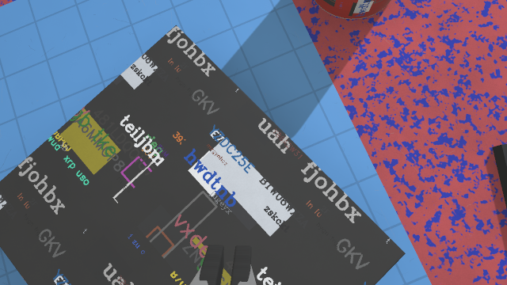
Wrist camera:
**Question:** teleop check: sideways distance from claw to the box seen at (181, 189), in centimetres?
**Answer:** Left by 4.2 cm.

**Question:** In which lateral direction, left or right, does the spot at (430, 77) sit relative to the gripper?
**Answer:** Right.

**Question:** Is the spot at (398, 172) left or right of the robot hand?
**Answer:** Right.

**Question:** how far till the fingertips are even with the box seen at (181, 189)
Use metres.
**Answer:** 0.099 m.

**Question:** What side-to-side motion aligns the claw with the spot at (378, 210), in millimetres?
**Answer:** Right by 100 mm.

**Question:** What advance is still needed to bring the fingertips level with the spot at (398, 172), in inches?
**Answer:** 5.0 in.

